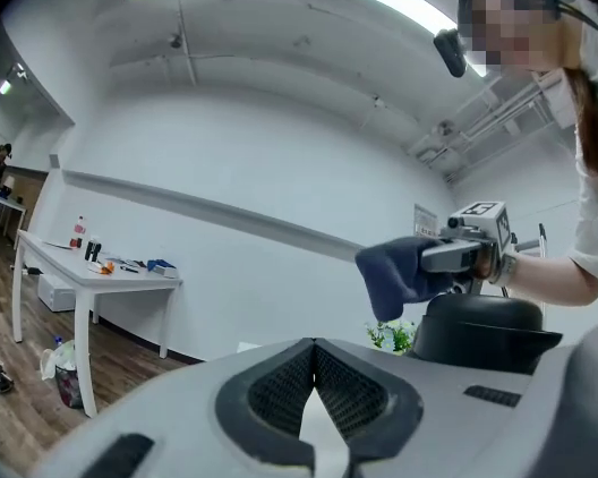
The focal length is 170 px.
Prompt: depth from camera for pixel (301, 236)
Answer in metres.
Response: About 1.65 m from the camera.

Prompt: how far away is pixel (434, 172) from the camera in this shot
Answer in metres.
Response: Estimated at 2.12 m.

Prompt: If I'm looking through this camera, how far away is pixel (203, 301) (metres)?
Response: 1.38 m or so.

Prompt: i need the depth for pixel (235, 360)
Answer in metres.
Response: Estimated at 0.07 m.

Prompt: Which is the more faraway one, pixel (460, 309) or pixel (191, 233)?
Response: Pixel (191, 233) is further.

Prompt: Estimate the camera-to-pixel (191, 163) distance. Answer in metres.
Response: I'd say 1.54 m.

